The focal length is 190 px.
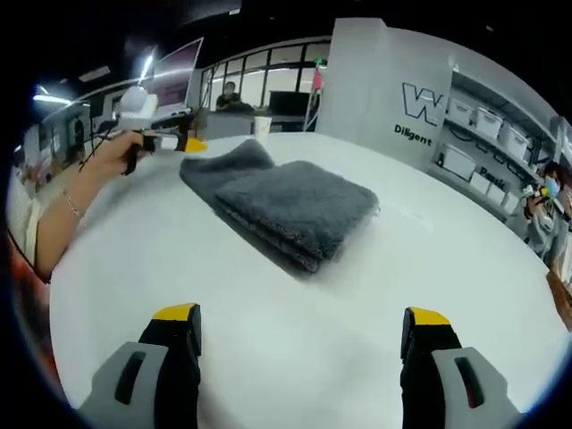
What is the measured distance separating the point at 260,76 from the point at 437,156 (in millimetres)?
4239

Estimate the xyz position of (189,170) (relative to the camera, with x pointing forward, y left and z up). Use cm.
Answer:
(33.7, 21.8, 10.8)

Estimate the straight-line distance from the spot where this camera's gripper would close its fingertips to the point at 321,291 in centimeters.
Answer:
4.7

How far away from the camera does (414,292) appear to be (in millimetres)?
177

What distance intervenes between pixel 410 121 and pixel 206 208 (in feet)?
8.511

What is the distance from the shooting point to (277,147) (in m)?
0.599

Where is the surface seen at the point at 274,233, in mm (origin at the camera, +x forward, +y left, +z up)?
(185, 19, -11)

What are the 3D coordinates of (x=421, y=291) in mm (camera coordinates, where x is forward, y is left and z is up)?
(177, -150, -82)

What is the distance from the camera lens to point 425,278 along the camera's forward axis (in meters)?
0.195

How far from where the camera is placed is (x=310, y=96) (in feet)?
7.360

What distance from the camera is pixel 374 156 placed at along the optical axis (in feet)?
2.415

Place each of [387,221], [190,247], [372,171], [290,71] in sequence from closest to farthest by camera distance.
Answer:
[190,247] < [387,221] < [372,171] < [290,71]

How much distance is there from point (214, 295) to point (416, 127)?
2653mm

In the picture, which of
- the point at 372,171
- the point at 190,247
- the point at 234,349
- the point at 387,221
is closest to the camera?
the point at 234,349

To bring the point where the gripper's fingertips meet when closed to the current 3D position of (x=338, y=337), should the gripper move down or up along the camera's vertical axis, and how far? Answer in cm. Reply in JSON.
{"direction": "down", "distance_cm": 4.0}

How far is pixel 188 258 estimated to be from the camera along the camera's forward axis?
177 millimetres

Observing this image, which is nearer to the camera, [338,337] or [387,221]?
[338,337]

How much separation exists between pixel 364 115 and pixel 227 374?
2787mm

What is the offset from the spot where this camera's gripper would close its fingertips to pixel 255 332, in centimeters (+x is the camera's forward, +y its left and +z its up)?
(0.1, 4.2, -3.2)

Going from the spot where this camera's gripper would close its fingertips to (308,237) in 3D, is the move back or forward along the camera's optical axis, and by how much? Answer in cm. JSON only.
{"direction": "forward", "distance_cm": 4.2}

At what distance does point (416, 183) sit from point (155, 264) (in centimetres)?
70.4

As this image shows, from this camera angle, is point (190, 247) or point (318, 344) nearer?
point (318, 344)

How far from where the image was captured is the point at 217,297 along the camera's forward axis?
14.9 cm

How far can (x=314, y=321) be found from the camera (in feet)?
0.475

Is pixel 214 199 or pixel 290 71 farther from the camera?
pixel 290 71

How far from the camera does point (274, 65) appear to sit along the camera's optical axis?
10.554 ft

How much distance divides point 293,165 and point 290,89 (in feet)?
13.215
